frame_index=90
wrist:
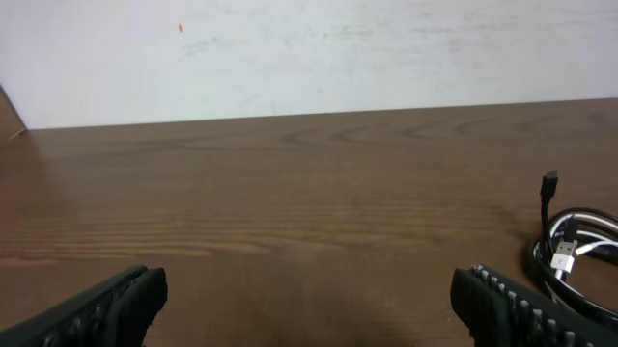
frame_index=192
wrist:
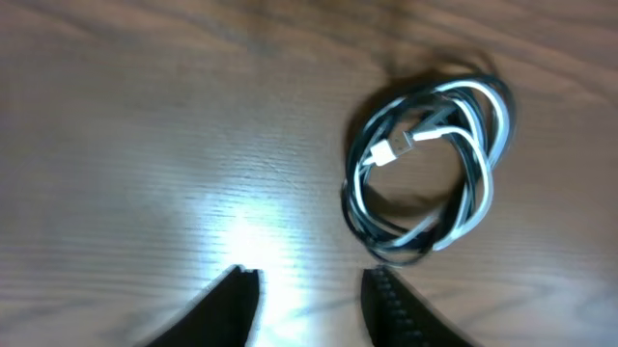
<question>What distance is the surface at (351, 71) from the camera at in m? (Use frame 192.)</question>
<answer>roughly 0.206 m</answer>
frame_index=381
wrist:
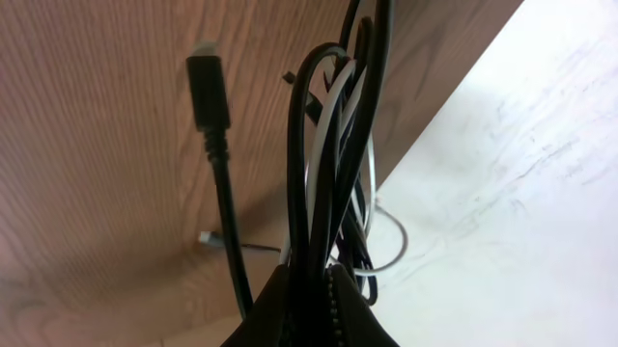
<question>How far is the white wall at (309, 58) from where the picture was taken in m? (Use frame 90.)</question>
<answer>roughly 0.556 m</answer>
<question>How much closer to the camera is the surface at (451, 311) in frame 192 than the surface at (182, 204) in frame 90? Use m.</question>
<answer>0.091 m</answer>
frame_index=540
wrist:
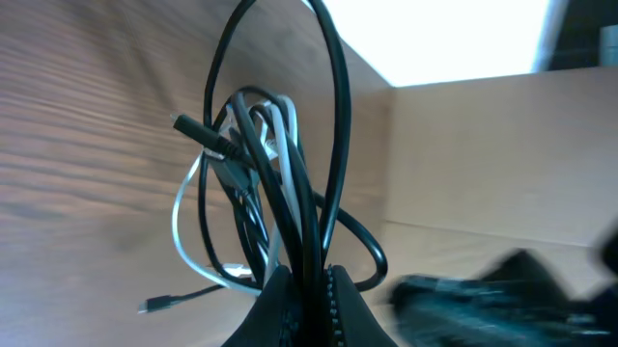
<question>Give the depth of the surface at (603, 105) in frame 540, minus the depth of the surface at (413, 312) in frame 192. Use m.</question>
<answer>0.627 m</answer>
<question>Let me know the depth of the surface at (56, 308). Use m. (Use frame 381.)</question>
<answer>roughly 0.465 m</answer>
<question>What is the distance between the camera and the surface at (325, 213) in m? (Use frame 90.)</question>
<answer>roughly 0.364 m</answer>
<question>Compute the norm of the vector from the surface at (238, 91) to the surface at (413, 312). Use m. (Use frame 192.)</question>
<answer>roughly 0.168 m</answer>
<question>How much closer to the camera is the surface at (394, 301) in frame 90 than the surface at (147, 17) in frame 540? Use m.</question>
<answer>0.042 m</answer>
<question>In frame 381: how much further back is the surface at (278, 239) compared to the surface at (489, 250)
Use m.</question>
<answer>roughly 0.175 m</answer>
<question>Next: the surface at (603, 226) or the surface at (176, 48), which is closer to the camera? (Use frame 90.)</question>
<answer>the surface at (603, 226)</answer>
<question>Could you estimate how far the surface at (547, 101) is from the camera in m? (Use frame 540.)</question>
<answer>roughly 0.749 m</answer>
